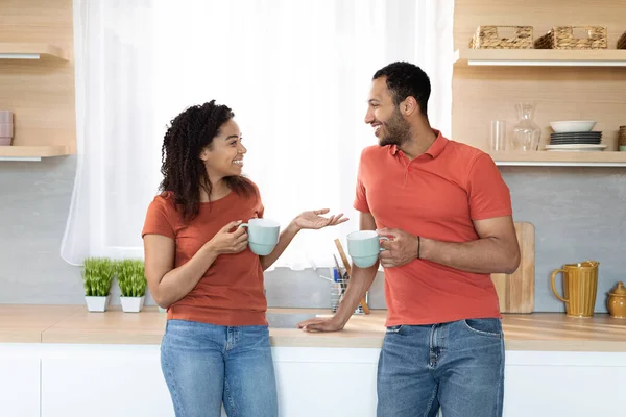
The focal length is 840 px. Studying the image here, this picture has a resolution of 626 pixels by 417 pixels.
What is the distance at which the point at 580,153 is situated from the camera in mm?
2688

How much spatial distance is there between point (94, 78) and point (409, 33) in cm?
110

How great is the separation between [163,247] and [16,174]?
1.17m

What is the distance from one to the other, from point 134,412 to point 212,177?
2.42 ft

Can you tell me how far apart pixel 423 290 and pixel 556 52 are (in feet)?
3.29

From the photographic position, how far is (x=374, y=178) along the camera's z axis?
87.6 inches

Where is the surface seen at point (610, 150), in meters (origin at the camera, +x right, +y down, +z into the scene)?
(1.04, -0.20, 2.92)

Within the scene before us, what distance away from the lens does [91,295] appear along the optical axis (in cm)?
290

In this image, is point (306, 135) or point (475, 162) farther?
point (306, 135)

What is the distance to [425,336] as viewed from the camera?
2.09 meters

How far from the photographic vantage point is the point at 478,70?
292 centimetres

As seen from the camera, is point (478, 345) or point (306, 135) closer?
point (478, 345)

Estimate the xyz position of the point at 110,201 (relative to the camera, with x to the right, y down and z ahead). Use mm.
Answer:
(-713, -24, 2945)

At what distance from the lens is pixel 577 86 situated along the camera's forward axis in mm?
2928

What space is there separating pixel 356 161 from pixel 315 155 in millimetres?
142

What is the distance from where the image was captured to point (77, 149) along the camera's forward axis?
2955 millimetres

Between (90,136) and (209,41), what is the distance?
1.75 feet

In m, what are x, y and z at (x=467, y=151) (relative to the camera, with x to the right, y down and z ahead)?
(0.40, -0.15, 2.14)

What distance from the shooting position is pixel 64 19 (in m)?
2.98

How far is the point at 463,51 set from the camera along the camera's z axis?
266 cm
